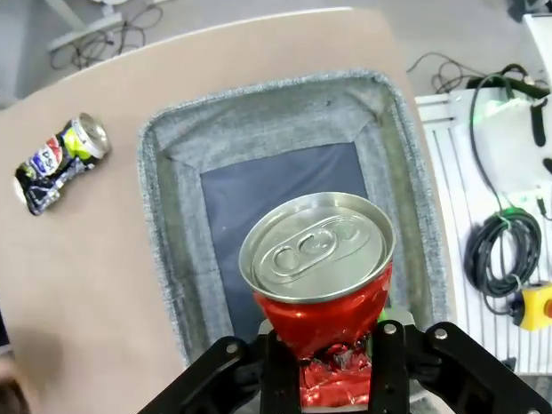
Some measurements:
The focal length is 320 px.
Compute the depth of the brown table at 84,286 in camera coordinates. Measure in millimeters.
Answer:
~319 millimeters
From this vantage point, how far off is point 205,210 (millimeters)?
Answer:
~312 millimeters
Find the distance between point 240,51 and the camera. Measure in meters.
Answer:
~0.334 meters
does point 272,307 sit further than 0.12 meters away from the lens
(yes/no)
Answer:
no
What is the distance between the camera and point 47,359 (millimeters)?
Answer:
~313 millimeters
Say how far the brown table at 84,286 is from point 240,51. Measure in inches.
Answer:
~12.7 inches
